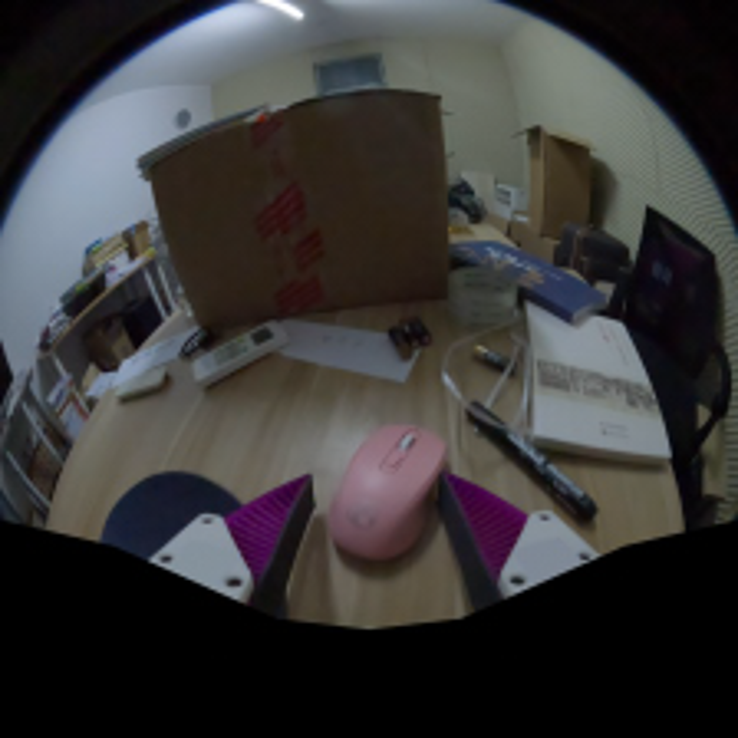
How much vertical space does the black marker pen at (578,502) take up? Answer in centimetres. Its top is 1.6 cm up.
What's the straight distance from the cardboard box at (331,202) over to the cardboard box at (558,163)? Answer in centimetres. 185.1 cm or so.
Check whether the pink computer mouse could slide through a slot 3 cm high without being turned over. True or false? false
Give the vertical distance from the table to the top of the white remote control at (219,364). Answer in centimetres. Its top is 1.8 cm up.
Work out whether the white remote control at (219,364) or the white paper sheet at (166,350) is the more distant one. My answer is the white paper sheet.
